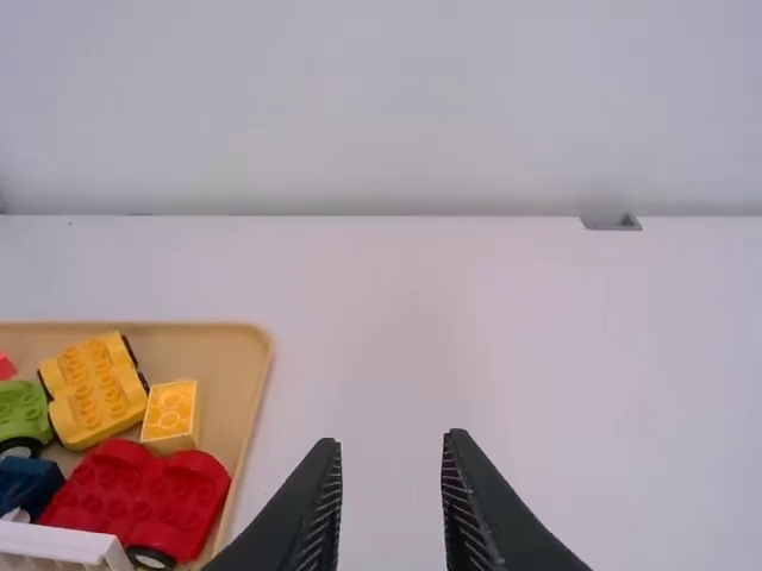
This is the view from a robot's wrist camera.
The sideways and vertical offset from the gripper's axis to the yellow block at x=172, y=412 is 0.149 meters to the left and 0.140 meters down.
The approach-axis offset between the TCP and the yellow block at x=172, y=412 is 0.175 meters.
